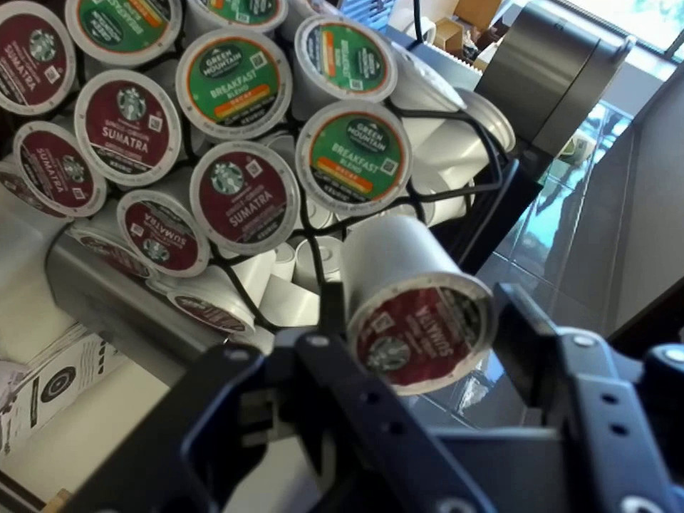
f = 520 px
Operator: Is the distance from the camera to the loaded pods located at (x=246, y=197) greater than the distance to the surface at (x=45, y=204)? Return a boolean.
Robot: false
